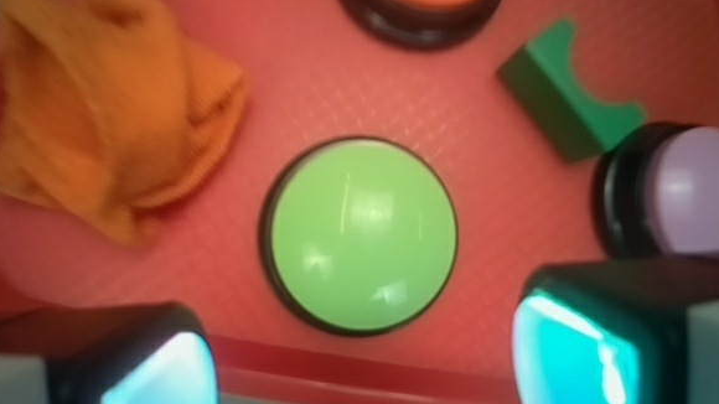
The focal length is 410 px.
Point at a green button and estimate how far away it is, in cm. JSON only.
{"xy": [360, 232], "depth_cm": 15.0}
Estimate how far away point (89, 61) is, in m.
0.130
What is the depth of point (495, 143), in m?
0.198
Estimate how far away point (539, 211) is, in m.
0.196
